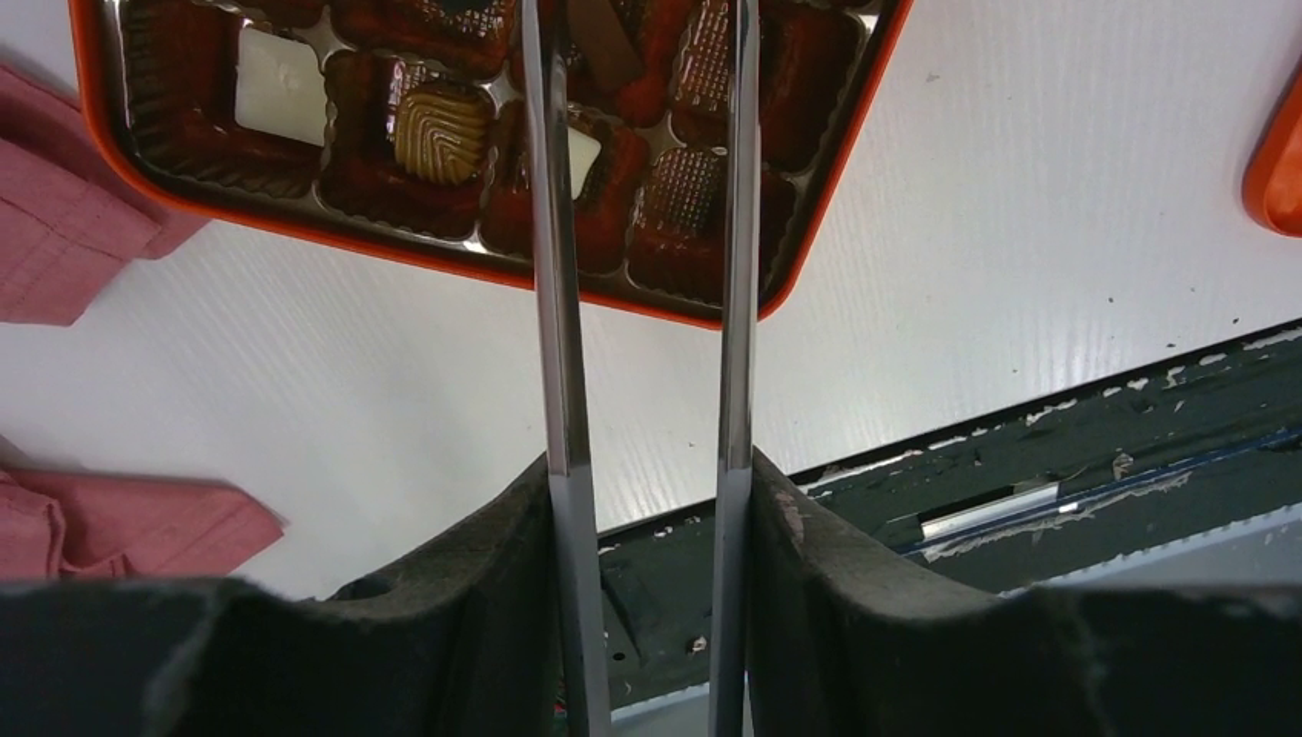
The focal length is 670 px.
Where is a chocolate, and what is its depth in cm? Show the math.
Pixel: (441, 126)
Edge pixels: (430, 182), (451, 88)
Span in pixels = √((451 - 430)² + (182 - 88)²) = 96 px
Physical span ≈ 2.7 cm
Distance from the camera = focal length · physical span / span in pixels = 670 · 2.7 / 96 = 18.8 cm
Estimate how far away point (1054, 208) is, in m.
0.25
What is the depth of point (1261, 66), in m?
0.23
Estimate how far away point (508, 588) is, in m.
0.08
